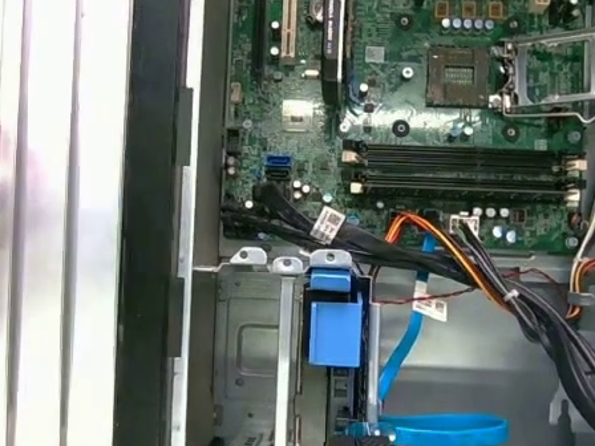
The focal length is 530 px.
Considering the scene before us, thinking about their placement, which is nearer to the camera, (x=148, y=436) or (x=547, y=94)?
(x=148, y=436)

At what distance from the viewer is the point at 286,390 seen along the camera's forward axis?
0.714 feet

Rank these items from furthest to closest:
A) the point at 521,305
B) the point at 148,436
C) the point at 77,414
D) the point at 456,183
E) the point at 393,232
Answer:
the point at 77,414 → the point at 456,183 → the point at 393,232 → the point at 521,305 → the point at 148,436

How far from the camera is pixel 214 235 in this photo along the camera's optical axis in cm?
34.8

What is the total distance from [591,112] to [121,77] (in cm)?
32.8

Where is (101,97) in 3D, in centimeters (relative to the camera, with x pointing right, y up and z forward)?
(-14.4, 9.2, 40.0)

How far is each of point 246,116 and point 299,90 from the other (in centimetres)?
4.0

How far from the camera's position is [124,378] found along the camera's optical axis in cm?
20.3

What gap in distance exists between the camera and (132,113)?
211 mm

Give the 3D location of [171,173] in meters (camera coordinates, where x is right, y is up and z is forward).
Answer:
(-0.049, 0.019, 0.209)

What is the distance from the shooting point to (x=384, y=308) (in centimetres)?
36.8

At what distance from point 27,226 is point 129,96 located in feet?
0.764

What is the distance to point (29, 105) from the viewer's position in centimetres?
40.4

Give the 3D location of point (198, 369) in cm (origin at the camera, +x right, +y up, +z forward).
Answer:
(-6.0, -8.9, 31.8)

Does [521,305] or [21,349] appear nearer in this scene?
[521,305]

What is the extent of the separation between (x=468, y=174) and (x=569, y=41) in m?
0.109

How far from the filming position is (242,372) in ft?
1.214

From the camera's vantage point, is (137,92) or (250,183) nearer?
(137,92)

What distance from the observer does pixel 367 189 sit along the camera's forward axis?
342mm

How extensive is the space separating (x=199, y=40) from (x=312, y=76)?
0.520ft

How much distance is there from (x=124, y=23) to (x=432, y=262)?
0.940ft

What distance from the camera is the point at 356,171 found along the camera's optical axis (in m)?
0.354

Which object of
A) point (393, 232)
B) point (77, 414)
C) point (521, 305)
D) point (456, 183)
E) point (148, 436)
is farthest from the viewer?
point (77, 414)
